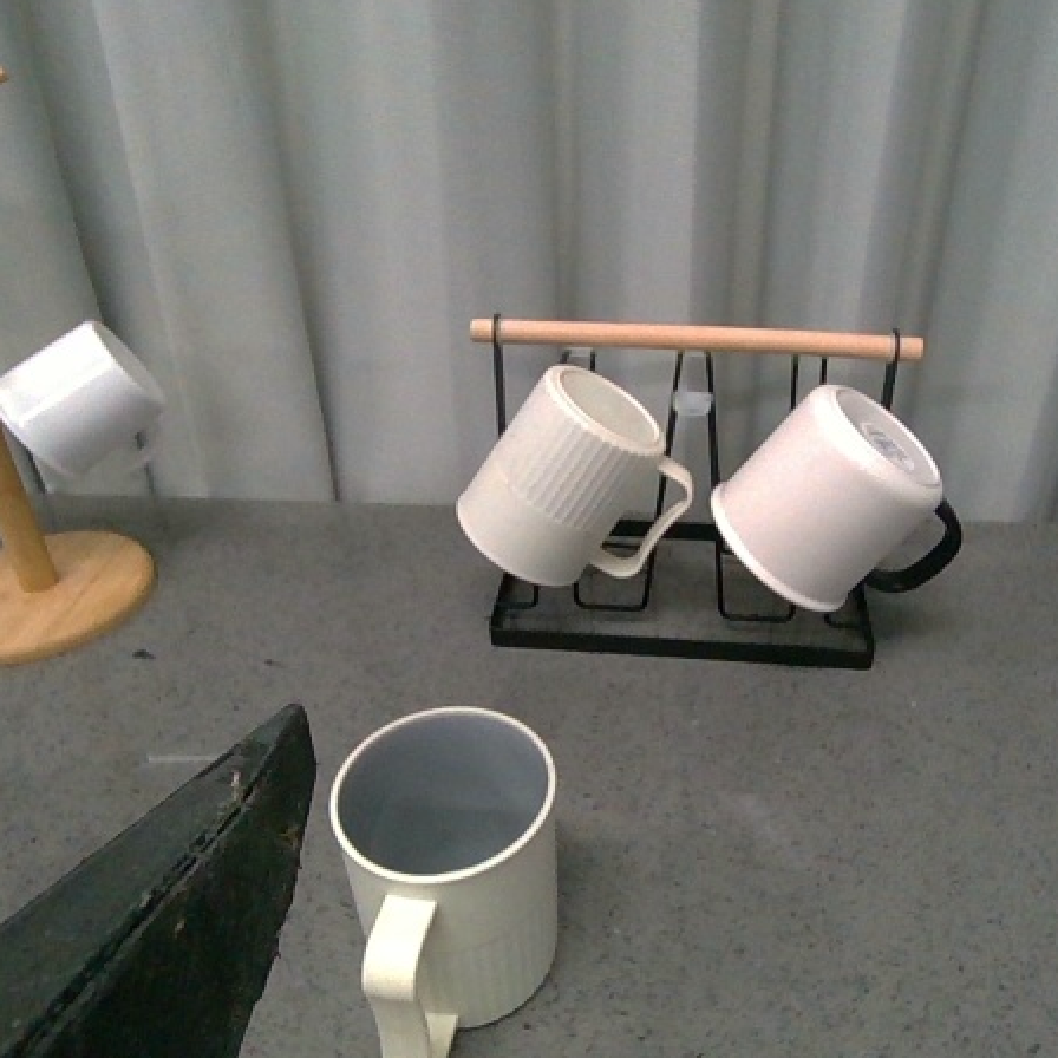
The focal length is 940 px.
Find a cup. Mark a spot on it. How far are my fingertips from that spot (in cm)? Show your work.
Where the fingertips would meet: pixel (677, 730), depth ≈ 10.0 cm
Cup: pixel (442, 801), depth ≈ 40.1 cm
Forward = object depth − fingertip depth = 40.1 − 10.0 = 30.1 cm
Right of the fingertips ≈ -7.7 cm
Down from the fingertips ≈ 9.8 cm
Straight-line distance = √(forward² + right² + down²) = √(30.1² + (-7.7)² + 9.8²) = 32.6 cm
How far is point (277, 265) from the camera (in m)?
0.616
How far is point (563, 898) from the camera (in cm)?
41.1
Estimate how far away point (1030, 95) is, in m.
0.566
